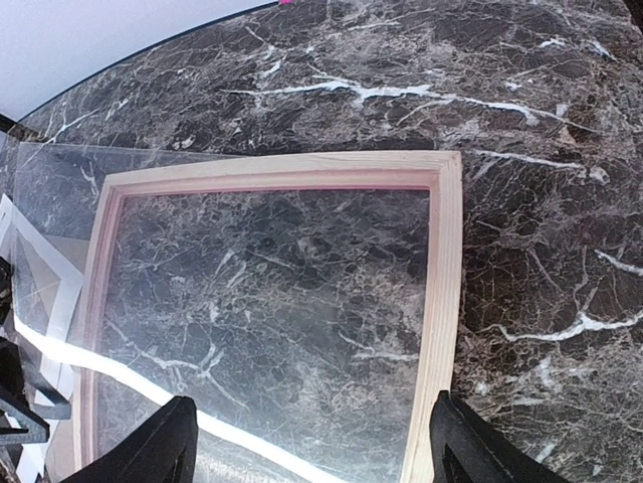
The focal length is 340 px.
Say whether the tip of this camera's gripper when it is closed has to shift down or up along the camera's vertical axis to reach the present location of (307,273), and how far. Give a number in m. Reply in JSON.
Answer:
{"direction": "up", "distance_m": 0.031}

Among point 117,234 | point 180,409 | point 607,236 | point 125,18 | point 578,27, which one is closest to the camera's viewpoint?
point 180,409

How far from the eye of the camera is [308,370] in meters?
0.22

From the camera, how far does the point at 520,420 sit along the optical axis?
0.549 ft

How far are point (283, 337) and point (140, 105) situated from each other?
0.32 meters

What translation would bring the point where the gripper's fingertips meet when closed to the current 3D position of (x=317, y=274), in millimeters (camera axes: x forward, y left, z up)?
(141, -4, 30)

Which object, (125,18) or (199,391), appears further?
(125,18)

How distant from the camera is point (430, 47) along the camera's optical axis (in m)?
0.24

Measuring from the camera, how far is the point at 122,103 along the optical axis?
37.1 cm

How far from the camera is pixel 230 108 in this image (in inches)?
11.72

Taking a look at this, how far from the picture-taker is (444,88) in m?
0.23

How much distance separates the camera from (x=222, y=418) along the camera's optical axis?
233 mm

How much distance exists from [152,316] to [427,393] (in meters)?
0.23

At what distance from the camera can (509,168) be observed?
20.4 centimetres

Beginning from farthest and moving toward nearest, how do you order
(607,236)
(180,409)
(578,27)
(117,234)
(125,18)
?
1. (125,18)
2. (117,234)
3. (578,27)
4. (607,236)
5. (180,409)

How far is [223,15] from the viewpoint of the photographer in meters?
0.36

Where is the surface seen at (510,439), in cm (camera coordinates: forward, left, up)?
(16.6, -12.4, -12.3)

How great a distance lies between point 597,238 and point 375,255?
0.510 feet

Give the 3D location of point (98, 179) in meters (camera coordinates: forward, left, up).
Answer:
(0.348, 0.251, 0.074)

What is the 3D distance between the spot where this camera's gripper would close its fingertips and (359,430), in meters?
0.13

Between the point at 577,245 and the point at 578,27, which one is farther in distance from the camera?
the point at 578,27

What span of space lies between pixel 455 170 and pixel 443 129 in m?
0.04

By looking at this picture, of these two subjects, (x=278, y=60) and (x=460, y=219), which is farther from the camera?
(x=278, y=60)

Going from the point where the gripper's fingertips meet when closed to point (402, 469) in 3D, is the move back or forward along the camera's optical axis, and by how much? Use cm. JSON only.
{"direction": "forward", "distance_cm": 9.1}

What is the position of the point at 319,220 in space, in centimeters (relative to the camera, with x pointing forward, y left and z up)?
(24.2, -0.5, 1.5)

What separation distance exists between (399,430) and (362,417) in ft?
0.09

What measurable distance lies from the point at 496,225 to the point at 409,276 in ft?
0.22
